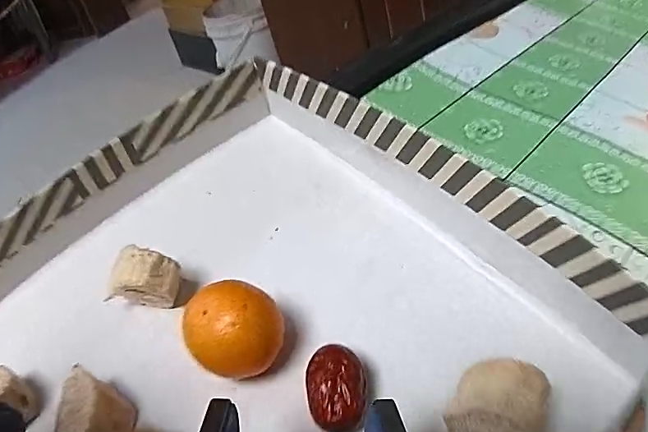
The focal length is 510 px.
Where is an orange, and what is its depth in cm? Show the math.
Location: (232, 321)
Endpoints: (182, 329), (283, 329)
Apparent size = 283 - 182 = 101 px
Actual size ~ 3.3 cm
Distance from the camera = focal length * actual size / apparent size = 510 * 3.3 / 101 = 16.7 cm
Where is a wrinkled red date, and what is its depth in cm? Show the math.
Location: (337, 377)
Endpoints: (306, 388), (366, 388)
Apparent size = 366 - 306 = 60 px
Actual size ~ 1.9 cm
Distance from the camera = focal length * actual size / apparent size = 510 * 1.9 / 60 = 16.1 cm
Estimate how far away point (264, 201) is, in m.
0.227
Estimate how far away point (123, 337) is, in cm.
19.9
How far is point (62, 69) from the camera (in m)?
2.872
